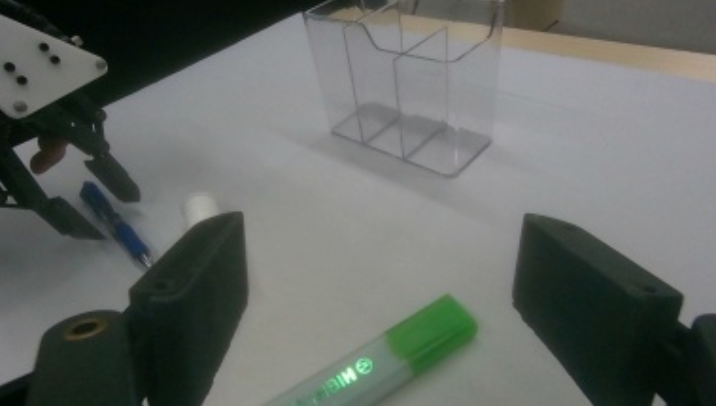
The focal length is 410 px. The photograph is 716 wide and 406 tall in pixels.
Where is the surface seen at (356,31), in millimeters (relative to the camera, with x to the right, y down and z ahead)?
(-1, -112, 269)

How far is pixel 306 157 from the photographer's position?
34.1cm

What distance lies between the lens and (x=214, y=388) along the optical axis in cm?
20.1

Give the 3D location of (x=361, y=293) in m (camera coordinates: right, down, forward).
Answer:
(0.002, 0.051, 0.232)

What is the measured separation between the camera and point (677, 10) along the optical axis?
196.8 cm

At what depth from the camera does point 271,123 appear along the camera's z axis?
39.1 cm

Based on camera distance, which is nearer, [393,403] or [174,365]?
[174,365]

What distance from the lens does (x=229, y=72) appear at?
500 millimetres

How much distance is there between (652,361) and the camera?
6.9cm

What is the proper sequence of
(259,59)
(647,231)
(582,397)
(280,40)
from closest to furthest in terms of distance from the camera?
(582,397) → (647,231) → (259,59) → (280,40)

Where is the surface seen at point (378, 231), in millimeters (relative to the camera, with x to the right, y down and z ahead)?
(13, 18, 266)

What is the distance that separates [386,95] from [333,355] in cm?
17.5

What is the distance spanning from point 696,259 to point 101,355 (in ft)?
0.87

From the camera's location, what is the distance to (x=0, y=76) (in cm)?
20.3

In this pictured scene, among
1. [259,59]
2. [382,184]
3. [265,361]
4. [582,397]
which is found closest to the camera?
[582,397]

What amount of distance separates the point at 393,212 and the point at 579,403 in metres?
0.15

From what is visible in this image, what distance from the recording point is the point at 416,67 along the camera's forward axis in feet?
0.83

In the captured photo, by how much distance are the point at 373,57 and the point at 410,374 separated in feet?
0.64

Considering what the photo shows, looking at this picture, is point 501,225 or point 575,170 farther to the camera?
point 575,170

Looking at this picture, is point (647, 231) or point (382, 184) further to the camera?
point (382, 184)

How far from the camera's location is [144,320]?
6.4 cm

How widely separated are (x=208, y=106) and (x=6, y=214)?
207 mm

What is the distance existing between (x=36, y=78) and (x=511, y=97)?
0.34 m
